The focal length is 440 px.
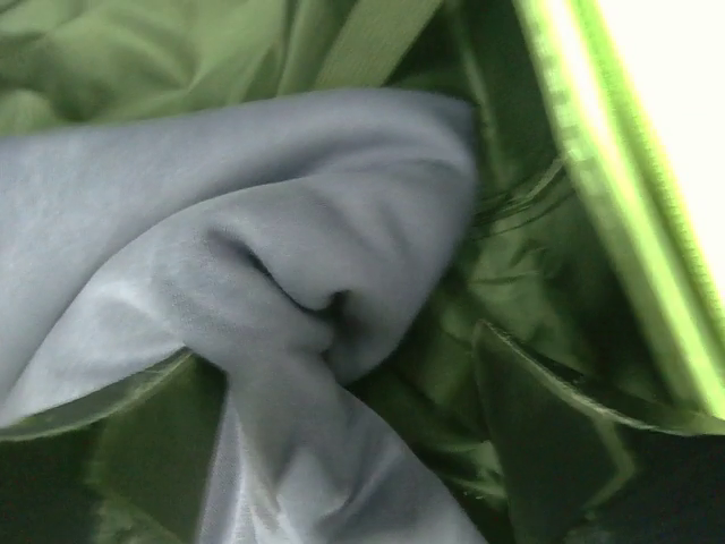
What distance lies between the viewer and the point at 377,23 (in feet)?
0.550

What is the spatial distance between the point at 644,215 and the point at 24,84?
0.293 meters

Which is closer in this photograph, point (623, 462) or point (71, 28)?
point (623, 462)

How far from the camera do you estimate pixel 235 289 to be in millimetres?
123

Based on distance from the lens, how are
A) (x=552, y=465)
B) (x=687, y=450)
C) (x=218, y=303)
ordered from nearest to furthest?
1. (x=687, y=450)
2. (x=552, y=465)
3. (x=218, y=303)

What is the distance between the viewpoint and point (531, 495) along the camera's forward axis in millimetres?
102

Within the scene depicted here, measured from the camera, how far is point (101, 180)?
168mm

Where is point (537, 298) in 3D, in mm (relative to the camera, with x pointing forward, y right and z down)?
(156, 63, 9)

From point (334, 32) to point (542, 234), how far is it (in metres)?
0.122

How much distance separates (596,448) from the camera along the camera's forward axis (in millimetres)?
74

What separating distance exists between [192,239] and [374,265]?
53mm

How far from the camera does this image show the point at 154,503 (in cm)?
9.1

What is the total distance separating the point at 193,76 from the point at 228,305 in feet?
0.515

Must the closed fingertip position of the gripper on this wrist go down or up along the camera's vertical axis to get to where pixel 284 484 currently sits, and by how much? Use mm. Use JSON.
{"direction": "down", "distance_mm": 38}

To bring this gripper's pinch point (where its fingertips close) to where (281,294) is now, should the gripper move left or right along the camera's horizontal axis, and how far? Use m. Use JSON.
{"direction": "left", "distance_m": 0.021}

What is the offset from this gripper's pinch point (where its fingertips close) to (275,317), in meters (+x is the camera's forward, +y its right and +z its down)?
(-0.024, -0.022, -0.008)

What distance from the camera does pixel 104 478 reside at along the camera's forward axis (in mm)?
74

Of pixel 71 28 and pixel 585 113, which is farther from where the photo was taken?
pixel 71 28

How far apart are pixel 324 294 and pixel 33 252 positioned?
0.401 ft

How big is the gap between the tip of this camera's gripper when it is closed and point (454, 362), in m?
0.041

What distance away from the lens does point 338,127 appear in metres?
0.153

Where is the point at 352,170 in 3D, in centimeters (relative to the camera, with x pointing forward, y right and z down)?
(15.5, -0.3, -3.6)

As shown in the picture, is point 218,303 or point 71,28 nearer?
point 218,303

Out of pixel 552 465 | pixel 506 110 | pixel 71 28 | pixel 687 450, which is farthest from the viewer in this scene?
pixel 71 28

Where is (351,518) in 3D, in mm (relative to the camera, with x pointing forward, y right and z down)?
(124, -2, 69)

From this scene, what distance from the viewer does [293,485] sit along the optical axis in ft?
0.399

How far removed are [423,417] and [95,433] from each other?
4.73 inches
